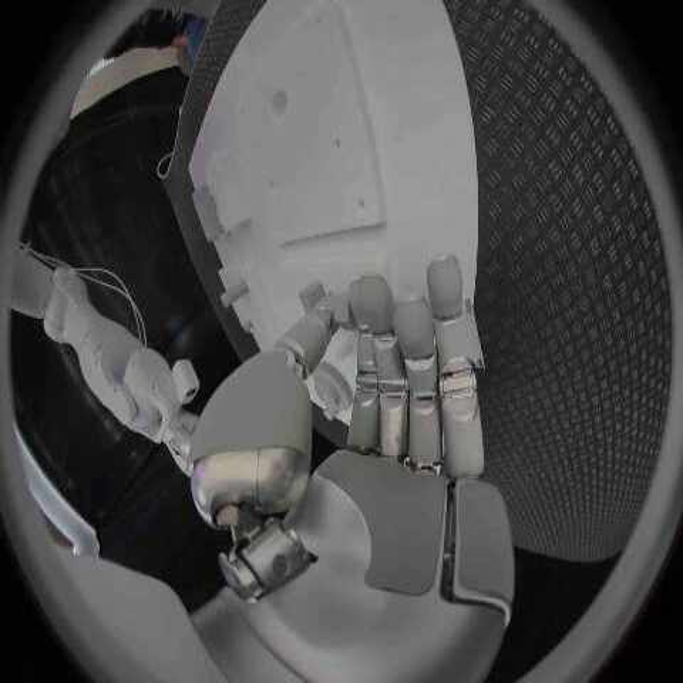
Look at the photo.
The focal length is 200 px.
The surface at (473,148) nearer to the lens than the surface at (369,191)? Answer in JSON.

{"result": true}

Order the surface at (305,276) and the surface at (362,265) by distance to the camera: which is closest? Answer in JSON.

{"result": "surface at (362,265)"}

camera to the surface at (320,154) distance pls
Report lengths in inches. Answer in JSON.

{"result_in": 3.6}

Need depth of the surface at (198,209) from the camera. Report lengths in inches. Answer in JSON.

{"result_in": 7.1}

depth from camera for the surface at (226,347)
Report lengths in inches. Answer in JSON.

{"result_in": 47.5}

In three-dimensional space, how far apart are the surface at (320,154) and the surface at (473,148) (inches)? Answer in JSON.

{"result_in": 3.2}

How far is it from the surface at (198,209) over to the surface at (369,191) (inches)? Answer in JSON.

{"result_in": 8.9}

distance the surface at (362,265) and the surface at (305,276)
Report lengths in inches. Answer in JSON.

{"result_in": 2.4}

